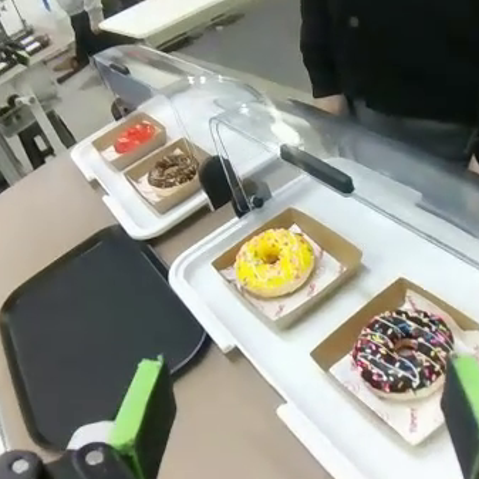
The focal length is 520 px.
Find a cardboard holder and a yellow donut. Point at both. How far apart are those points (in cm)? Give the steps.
Cardboard holder: at (346, 252), depth ≈ 56.0 cm
Yellow donut: at (276, 262), depth ≈ 59.4 cm
Gap across the image ≈ 7.7 cm
Depth gap = 59.4 - 56.0 = 3.4 cm
Distance = √(gap across the image² + depth gap²) = √(7.7² + 3.4²) = 8.4 cm
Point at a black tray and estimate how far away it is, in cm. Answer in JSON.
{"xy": [103, 311], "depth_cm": 69.3}
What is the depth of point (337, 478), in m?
0.381
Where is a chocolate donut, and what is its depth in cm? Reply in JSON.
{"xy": [402, 351], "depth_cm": 43.8}
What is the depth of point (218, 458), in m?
0.453
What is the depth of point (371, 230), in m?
0.606
